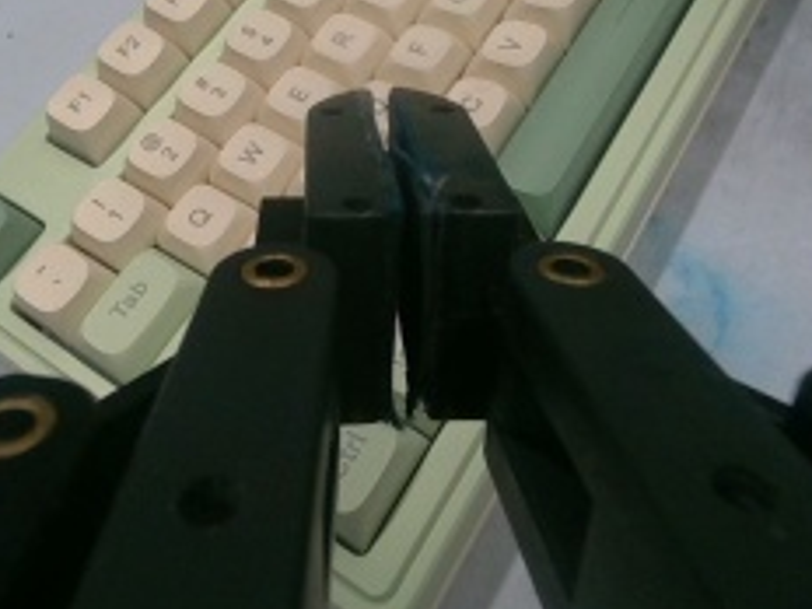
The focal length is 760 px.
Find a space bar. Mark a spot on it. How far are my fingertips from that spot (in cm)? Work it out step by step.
Where the fingertips would meet: at (374, 173), depth ≈ 10.8 cm
Space bar: at (628, 15), depth ≈ 17.2 cm
Forward = object depth - fingertip depth = 17.2 - 10.8 = 6.4 cm
Right of the fingertips ≈ 6.1 cm
Down from the fingertips ≈ -3.9 cm
Distance = √(forward² + right² + down²) = √(6.4² + 6.1² + (-3.9)²) = 9.7 cm
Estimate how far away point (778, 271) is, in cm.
16.2
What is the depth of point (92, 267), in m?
0.163
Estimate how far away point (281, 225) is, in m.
0.095
